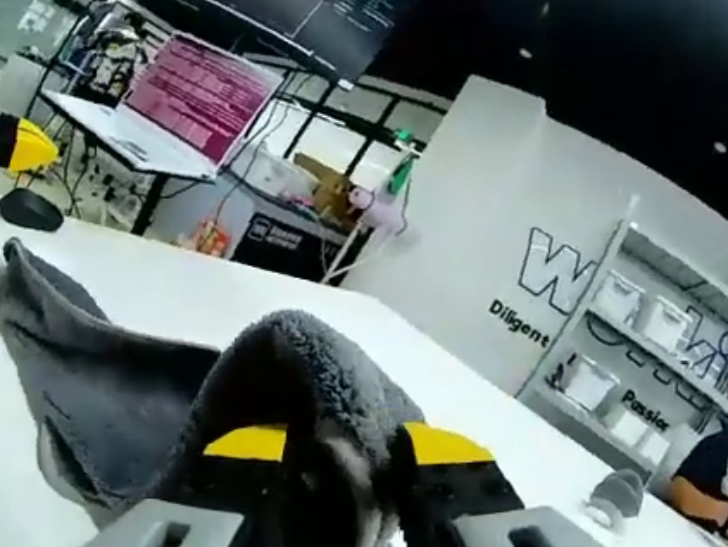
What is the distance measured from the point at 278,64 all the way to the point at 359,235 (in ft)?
11.768

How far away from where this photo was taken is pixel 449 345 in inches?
107.86

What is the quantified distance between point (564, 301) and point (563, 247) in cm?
39.8

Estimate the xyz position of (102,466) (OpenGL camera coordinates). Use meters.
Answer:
(-0.148, -0.115, -0.148)

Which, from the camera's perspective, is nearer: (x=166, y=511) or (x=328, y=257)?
(x=166, y=511)

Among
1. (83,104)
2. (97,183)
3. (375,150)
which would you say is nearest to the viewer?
(83,104)

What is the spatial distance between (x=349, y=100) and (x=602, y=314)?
11.981ft

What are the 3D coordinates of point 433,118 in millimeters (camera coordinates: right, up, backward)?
(747, 1617, -3527)

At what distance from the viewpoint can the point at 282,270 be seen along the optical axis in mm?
2563

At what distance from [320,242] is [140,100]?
6.719 ft

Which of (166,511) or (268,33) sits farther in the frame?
(268,33)

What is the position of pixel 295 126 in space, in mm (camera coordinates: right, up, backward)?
(-873, 1893, -4384)

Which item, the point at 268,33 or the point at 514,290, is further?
the point at 514,290

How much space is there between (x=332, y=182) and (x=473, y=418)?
2.423 m

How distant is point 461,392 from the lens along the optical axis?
782mm

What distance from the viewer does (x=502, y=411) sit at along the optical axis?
808 mm

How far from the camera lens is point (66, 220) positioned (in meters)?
0.387

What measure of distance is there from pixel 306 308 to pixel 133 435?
1.778 feet

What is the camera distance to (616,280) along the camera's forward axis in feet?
5.868

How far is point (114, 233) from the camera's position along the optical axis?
0.465m

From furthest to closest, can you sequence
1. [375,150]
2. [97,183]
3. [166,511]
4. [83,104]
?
1. [375,150]
2. [97,183]
3. [83,104]
4. [166,511]

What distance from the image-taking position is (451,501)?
0.067m

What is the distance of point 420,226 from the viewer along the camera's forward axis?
2.883 meters
